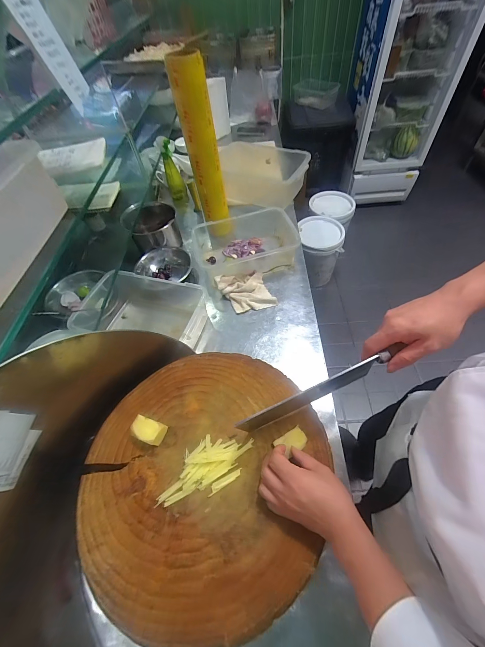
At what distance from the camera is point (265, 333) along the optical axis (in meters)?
0.693

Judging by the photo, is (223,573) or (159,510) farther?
(159,510)

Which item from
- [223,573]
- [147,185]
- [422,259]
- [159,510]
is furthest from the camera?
[422,259]

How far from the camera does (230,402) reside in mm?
483

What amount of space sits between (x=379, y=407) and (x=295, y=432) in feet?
3.367

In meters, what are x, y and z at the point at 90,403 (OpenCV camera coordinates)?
(-0.309, 0.166, 0.539)

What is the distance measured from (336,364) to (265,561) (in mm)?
1148

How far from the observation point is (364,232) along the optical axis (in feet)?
6.829

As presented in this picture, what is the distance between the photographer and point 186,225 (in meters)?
0.999

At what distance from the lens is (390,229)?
2.063m

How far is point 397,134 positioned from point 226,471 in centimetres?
226.2

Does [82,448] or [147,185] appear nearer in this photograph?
[82,448]

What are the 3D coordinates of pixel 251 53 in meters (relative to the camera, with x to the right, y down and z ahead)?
(0.060, -1.657, 1.584)

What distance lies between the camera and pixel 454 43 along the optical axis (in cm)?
134.7

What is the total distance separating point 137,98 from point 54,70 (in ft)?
3.161

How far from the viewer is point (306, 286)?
2.525 ft

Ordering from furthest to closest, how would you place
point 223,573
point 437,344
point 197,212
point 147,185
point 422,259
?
point 422,259
point 197,212
point 147,185
point 223,573
point 437,344

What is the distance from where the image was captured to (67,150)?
72.6 centimetres

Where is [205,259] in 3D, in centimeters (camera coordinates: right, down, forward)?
(-12.1, -21.5, 87.8)

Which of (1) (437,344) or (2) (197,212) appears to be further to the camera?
(2) (197,212)

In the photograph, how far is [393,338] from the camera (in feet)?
1.111

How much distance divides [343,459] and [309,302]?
411 millimetres

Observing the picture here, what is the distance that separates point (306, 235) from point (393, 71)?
1094 millimetres
